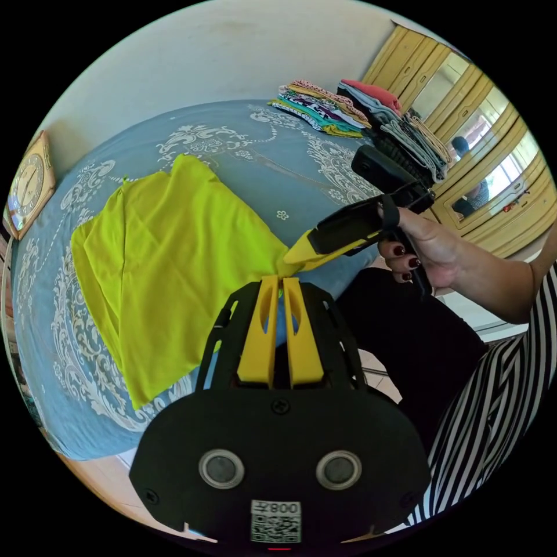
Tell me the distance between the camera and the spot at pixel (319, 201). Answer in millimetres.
332

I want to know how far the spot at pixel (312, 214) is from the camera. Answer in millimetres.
312

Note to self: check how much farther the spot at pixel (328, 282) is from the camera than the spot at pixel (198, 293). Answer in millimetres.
76

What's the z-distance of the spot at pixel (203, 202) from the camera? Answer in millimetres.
230

